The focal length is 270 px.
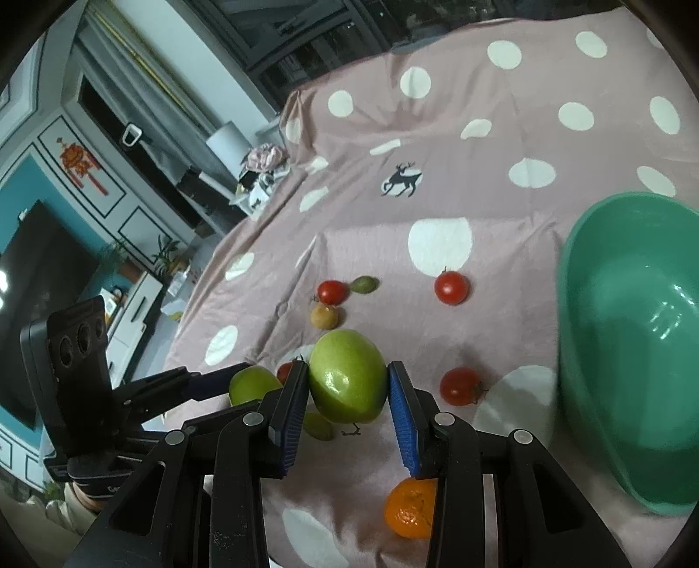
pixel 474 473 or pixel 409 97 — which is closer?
pixel 474 473

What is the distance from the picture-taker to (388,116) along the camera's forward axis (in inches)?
18.97

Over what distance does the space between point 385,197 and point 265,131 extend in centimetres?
117.6

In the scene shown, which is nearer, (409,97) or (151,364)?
(409,97)

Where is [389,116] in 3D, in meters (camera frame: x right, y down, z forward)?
(0.092, -0.395, 0.481)

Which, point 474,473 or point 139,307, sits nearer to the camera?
point 474,473

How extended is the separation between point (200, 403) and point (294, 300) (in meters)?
0.19

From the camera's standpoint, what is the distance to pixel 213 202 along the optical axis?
1273 millimetres

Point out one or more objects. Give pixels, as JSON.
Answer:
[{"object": "bowl", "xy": [581, 350]}]

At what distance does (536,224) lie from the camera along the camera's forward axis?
0.620 feet

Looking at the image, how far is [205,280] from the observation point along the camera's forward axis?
0.52 metres

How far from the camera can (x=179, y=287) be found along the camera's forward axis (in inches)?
37.66

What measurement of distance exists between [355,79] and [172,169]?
137.6 cm

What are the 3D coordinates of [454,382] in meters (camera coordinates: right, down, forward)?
(0.072, 0.057, 0.166)

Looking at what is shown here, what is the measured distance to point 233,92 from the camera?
0.98 meters

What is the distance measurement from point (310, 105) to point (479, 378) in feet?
2.25

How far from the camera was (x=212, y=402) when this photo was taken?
11.09 inches

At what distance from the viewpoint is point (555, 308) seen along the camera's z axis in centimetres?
14.1
